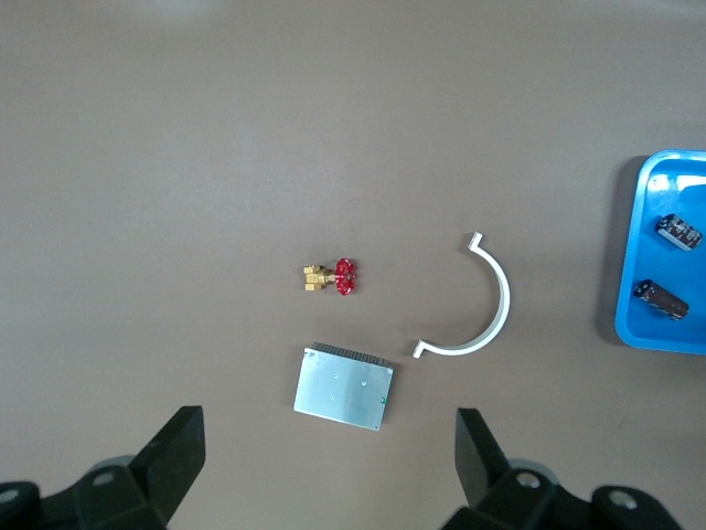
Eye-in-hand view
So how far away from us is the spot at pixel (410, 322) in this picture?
I'd say 24.9 in.
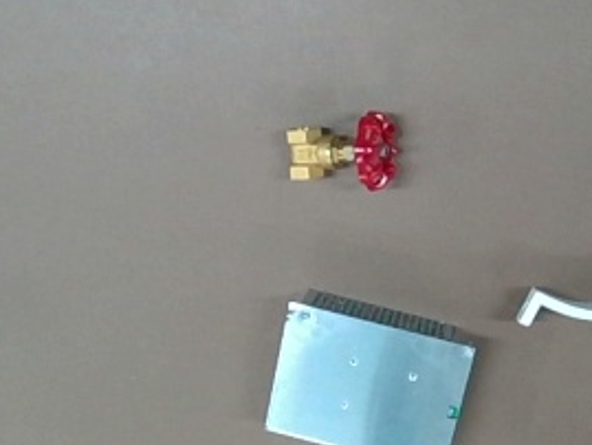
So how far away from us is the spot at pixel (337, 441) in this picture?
I'd say 23.5 in.
